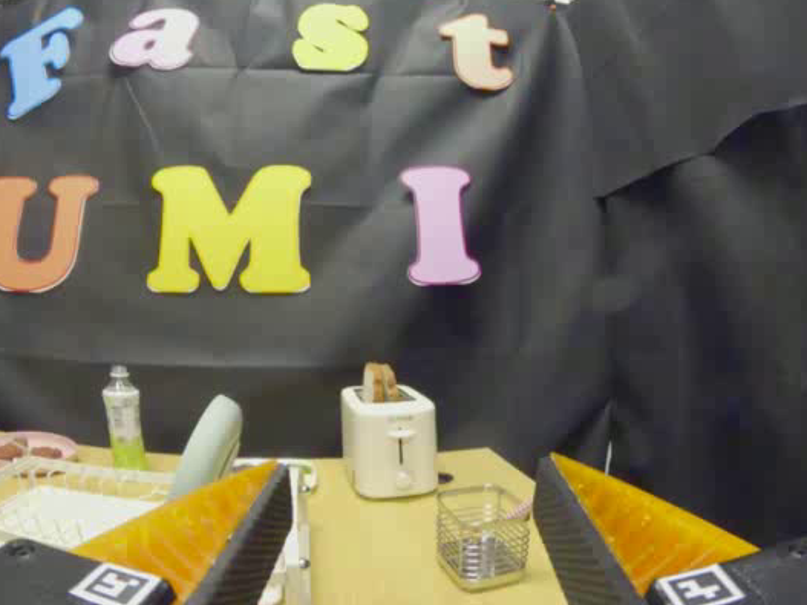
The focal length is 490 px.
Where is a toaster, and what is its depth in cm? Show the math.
Location: (386, 443)
Edges: (343, 441), (437, 441)
Apparent size = 437 - 343 = 94 px
Actual size ≈ 13.3 cm
Depth = focal length · actual size / apparent size = 490 · 13.3 / 94 = 69.3 cm
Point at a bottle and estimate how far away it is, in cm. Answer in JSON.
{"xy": [124, 418], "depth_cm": 64.5}
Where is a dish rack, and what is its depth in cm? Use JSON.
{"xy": [43, 504], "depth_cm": 42.8}
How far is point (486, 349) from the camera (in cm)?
107.9
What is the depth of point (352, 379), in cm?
99.0
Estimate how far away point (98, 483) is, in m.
0.529
